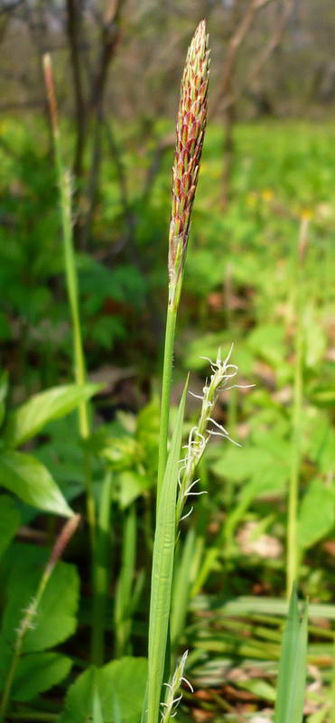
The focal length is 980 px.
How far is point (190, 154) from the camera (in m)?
0.189
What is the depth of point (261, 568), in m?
0.424
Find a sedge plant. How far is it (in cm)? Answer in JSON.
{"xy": [79, 374], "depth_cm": 31.9}
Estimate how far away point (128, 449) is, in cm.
34.1
